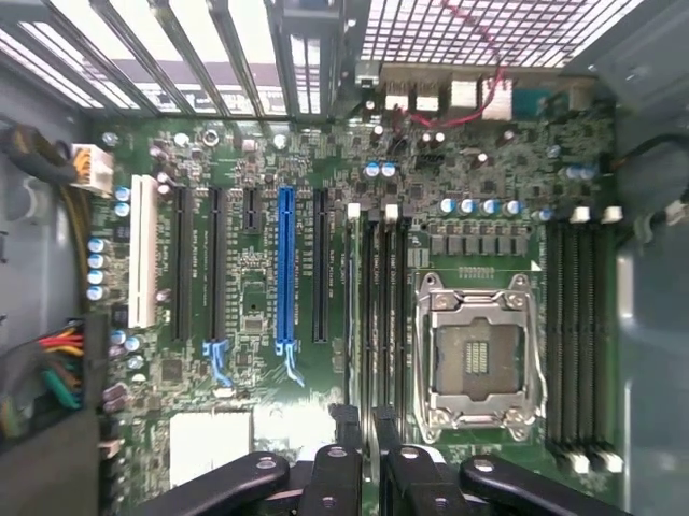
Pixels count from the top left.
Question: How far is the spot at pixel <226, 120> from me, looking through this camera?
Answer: about 0.256 m

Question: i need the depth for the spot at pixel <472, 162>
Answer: about 0.261 m

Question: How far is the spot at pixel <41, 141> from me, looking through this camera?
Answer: about 0.201 m

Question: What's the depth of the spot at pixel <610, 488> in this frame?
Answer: about 0.263 m

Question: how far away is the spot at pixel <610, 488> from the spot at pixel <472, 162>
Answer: about 0.222 m

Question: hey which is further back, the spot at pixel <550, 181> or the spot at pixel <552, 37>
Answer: the spot at pixel <550, 181>

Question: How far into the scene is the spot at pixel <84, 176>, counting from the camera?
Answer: about 0.226 m

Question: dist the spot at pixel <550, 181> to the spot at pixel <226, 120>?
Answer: about 0.205 m

